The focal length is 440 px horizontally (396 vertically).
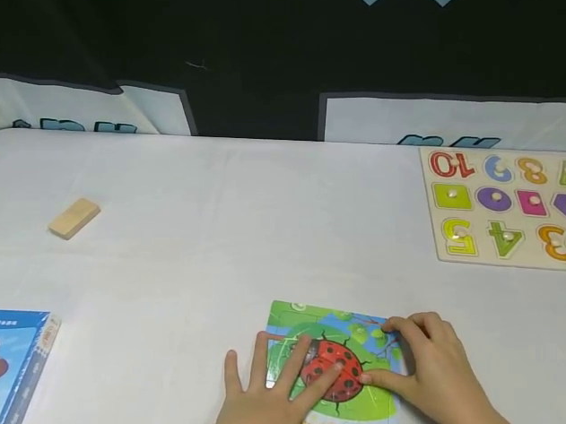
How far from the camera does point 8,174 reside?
620mm

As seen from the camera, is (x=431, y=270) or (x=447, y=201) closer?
(x=431, y=270)

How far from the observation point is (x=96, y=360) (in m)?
0.460

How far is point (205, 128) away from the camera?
26.10 inches

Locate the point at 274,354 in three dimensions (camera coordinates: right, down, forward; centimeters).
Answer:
(-0.9, 16.8, 47.0)

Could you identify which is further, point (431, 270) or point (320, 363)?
point (431, 270)

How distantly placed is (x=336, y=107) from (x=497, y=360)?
40.3 cm

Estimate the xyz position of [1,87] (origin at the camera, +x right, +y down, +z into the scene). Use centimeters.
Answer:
(-39.5, -19.5, 60.3)

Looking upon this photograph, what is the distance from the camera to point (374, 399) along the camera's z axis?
44.7 cm

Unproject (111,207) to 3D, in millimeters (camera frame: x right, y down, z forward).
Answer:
(-232, -7, 589)

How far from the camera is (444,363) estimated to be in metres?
0.410

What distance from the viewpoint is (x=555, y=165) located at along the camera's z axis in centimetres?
65.5

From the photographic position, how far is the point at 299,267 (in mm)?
542

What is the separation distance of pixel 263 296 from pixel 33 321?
24.1 cm

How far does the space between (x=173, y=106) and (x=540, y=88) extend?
1.668ft

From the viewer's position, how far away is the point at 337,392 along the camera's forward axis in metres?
0.454

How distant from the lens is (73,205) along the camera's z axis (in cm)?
57.5

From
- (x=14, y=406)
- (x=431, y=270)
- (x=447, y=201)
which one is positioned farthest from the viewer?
(x=447, y=201)

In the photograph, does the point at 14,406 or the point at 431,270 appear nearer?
the point at 14,406

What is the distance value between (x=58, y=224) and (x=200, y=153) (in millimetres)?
230

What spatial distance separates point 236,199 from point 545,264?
1.327 ft

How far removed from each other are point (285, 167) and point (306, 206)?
0.288ft

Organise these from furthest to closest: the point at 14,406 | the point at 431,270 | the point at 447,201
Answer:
1. the point at 447,201
2. the point at 431,270
3. the point at 14,406
